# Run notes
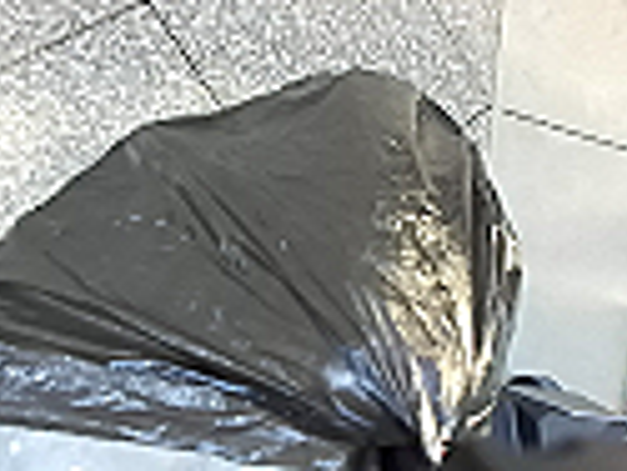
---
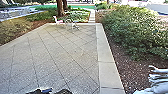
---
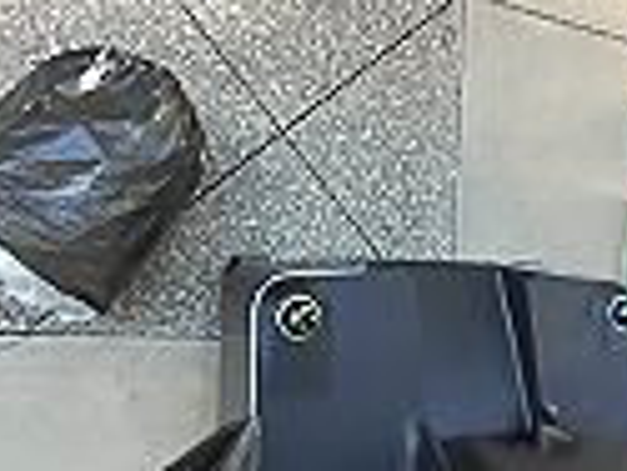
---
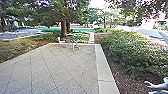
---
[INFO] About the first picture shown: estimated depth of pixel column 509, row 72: 117 centimeters
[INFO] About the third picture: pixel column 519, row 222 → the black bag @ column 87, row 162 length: 91 centimeters
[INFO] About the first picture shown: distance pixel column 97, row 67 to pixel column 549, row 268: 111 centimeters
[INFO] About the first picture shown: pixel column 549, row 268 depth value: 114 centimeters
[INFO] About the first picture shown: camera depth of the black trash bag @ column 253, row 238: 16 centimeters
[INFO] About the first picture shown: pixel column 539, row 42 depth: 122 centimeters
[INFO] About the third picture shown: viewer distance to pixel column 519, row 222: 106 centimeters
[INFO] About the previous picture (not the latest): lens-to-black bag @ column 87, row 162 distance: 60 centimeters
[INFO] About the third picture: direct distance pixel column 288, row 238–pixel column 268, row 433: 40 centimeters
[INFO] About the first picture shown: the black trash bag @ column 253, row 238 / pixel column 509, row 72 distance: 122 centimeters
